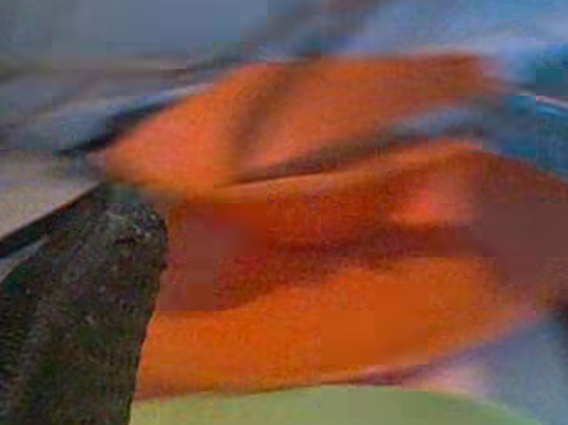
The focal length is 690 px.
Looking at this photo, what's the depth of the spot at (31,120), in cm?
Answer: The spot at (31,120) lies at roughly 54.0 cm from the camera.
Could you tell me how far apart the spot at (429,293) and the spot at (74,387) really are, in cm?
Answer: As the crow flies, the spot at (429,293) to the spot at (74,387) is 22.0 cm.
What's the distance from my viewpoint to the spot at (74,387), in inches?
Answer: The spot at (74,387) is at a depth of 2.9 in.
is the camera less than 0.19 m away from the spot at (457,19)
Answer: no
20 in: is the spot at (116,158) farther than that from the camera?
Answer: no
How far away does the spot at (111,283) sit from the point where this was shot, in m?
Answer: From the lens, the spot at (111,283) is about 0.083 m away.
